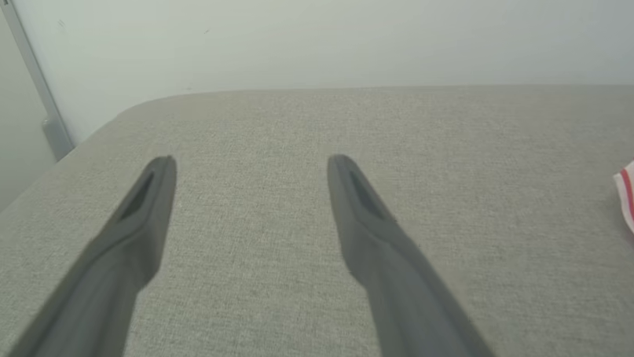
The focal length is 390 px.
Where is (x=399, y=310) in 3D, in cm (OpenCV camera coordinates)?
(1.4, 2.3, 7.2)

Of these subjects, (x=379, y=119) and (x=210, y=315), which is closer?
(x=210, y=315)

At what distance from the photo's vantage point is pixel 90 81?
2.432ft

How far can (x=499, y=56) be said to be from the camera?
23.91 inches

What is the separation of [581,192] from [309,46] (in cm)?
46.0

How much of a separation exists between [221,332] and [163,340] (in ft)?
0.113

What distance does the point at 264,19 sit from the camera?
61.6 cm

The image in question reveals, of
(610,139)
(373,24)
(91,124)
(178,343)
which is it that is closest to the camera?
(178,343)

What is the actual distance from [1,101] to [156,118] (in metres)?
0.477

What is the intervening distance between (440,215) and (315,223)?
86 mm

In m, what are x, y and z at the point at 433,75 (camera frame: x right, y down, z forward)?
(0.189, -0.170, 0.638)

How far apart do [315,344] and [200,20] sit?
1.938 feet

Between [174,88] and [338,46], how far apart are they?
338 mm

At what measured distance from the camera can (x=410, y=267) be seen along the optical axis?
7.6cm

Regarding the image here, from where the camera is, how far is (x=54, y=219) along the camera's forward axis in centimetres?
31.2

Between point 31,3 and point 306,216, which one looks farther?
point 31,3

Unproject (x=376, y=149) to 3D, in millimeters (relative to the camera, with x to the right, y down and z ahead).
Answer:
(53, -26, 351)

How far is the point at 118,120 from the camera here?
0.479m

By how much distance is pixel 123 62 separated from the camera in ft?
2.308

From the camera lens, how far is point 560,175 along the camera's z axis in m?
0.308

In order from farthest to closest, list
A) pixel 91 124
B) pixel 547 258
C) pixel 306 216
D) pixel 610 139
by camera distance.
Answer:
pixel 91 124, pixel 610 139, pixel 306 216, pixel 547 258

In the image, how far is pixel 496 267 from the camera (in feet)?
0.806

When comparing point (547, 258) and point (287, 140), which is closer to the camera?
point (547, 258)
